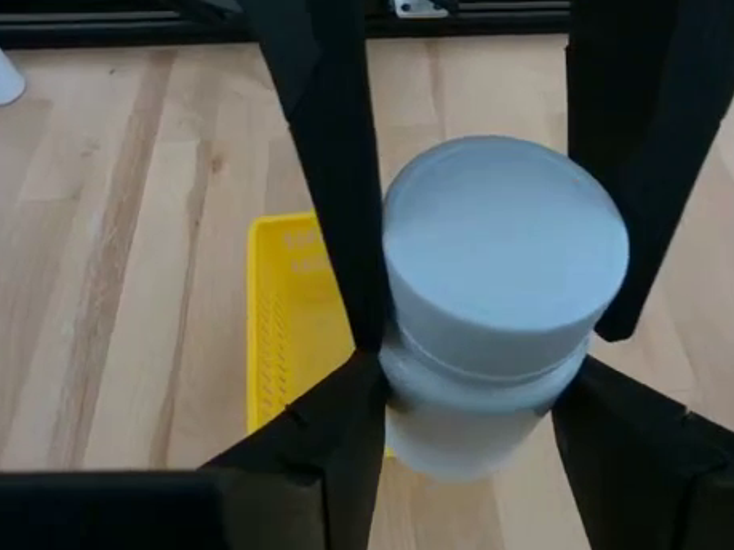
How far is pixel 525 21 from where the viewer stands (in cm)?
48.7

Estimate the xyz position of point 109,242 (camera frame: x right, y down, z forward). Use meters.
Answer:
(-0.184, -0.023, 0.389)

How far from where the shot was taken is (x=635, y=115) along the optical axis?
71mm

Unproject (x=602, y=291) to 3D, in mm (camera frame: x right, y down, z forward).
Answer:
(31, 2, 65)

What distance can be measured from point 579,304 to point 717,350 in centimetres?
33.3

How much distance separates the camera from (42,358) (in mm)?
345

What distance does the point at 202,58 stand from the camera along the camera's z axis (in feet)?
1.611

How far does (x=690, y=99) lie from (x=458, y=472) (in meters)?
0.087

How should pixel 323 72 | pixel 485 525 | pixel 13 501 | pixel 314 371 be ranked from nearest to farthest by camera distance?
pixel 13 501, pixel 323 72, pixel 485 525, pixel 314 371

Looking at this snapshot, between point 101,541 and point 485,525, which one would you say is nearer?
point 101,541

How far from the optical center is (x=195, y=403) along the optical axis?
1.065 feet

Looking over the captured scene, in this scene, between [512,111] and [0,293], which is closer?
[0,293]

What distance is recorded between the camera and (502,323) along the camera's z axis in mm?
63

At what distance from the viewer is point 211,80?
1.559ft

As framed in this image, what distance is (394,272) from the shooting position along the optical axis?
70mm

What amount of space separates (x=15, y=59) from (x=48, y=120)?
0.095 metres

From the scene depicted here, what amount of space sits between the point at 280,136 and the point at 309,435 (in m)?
0.398

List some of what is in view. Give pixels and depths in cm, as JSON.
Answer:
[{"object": "pill bottle", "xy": [501, 299], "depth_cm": 6.5}]
